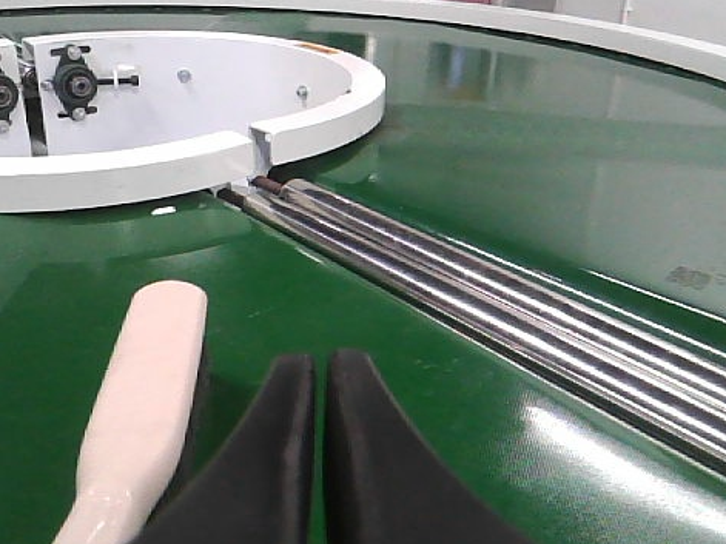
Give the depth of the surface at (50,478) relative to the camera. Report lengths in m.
Roughly 0.34 m.
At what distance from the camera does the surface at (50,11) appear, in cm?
I'd say 149 cm.
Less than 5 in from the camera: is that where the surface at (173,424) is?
no
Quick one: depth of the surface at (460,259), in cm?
55 cm.
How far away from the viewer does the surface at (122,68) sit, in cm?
It's roughly 108 cm from the lens.
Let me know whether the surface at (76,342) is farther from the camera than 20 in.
no
